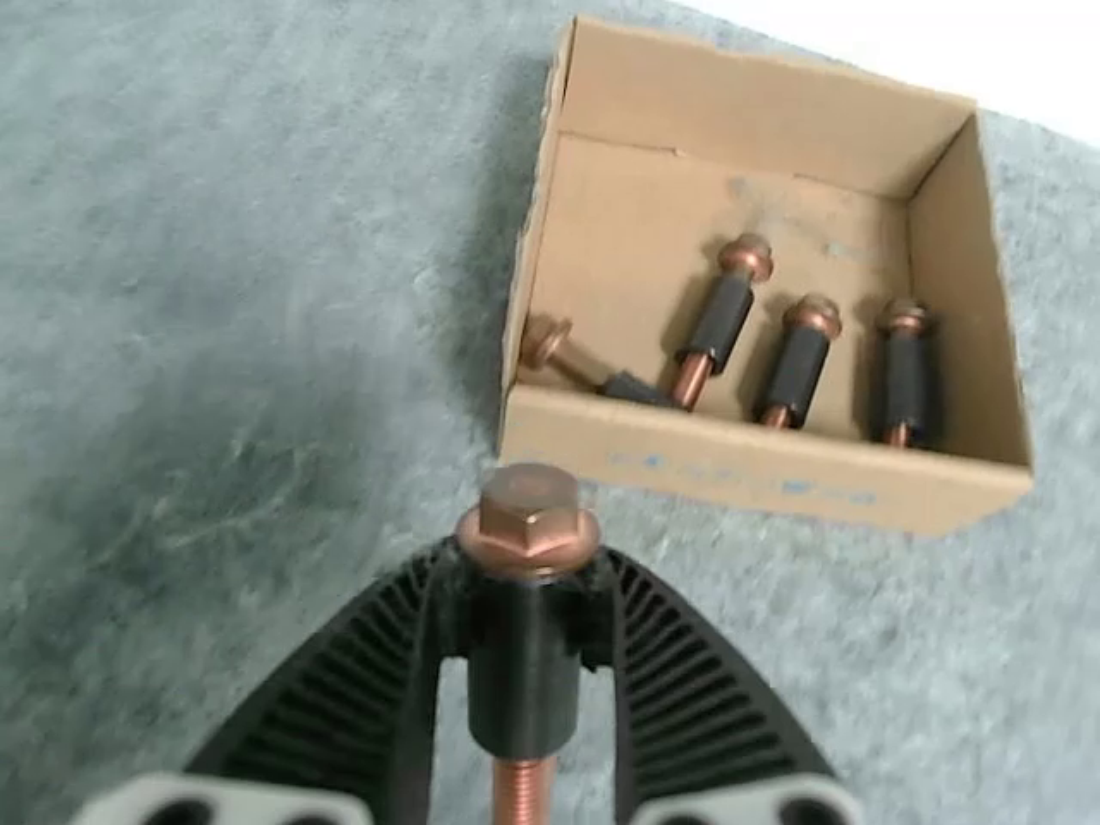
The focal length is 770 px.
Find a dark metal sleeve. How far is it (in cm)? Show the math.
Position in the image: (727, 308)
Edges: (701, 314), (740, 331)
Span in pixels = √((740 - 701)² + (331 - 314)²) = 43 px
Actual span ≈ 1.5 cm
Distance from the camera = focal length · actual span / span in pixels = 770 · 1.5 / 43 = 26.9 cm
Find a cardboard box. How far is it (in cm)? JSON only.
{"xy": [681, 145], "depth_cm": 32.7}
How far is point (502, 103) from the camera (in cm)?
33.2
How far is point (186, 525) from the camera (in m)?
0.232
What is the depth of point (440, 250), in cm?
29.3
